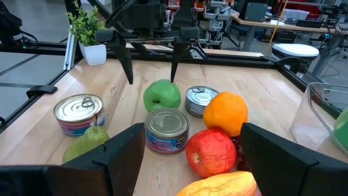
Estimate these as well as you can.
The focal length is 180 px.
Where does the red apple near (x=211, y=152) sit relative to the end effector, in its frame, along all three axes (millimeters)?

39 mm to the right, 96 mm down and 104 mm forward in the hand's frame.

